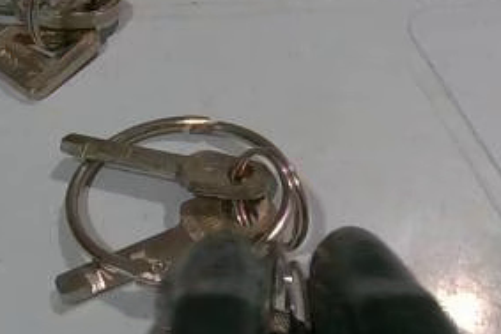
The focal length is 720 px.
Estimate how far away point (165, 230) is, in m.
0.124
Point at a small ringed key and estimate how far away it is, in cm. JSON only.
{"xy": [202, 174], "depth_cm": 12.6}
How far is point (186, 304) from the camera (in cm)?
8.6
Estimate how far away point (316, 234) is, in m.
0.125
